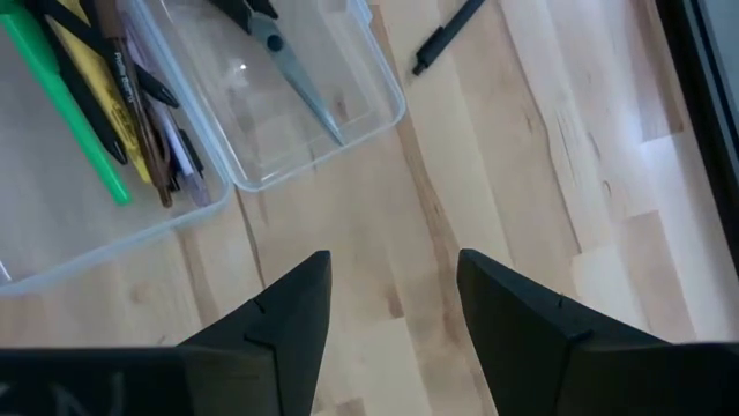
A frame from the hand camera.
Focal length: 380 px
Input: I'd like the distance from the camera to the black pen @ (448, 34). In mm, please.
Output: 276 millimetres.
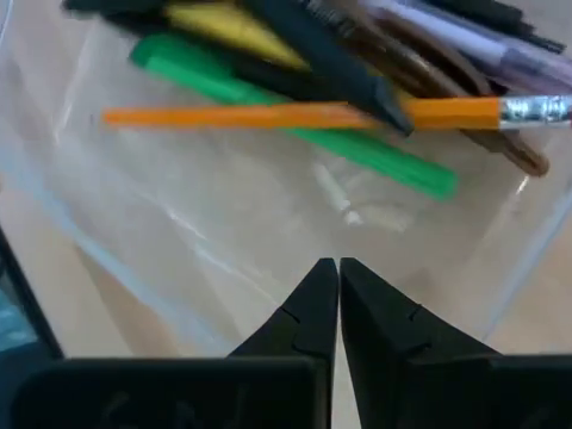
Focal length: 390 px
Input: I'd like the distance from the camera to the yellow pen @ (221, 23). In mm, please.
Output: 123 millimetres.
